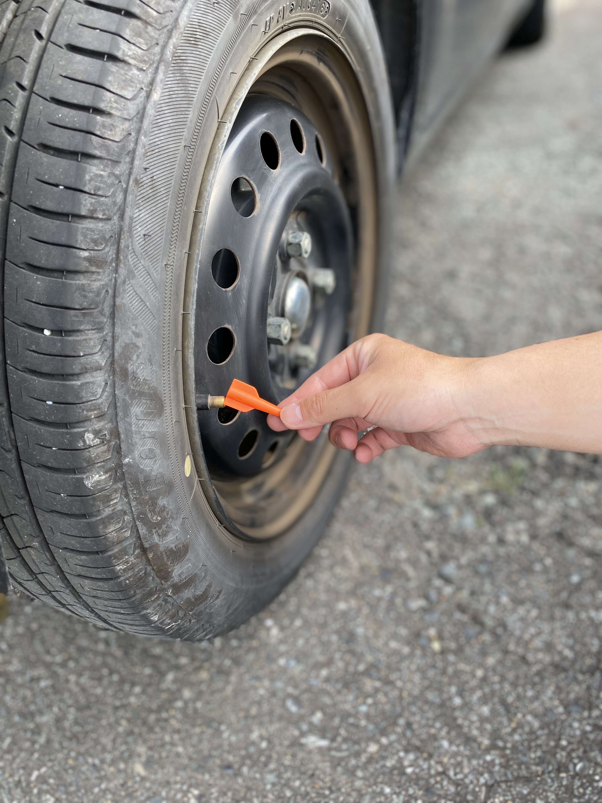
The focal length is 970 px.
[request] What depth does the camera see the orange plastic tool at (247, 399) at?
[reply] Looks like 798 millimetres.
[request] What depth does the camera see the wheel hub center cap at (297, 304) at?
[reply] Looks like 876 millimetres.
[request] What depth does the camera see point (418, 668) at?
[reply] Looks like 902 millimetres.
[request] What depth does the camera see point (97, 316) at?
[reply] Looks like 650 millimetres.
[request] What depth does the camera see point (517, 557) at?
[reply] Looks like 1005 millimetres.
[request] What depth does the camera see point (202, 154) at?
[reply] Looks like 686 millimetres.
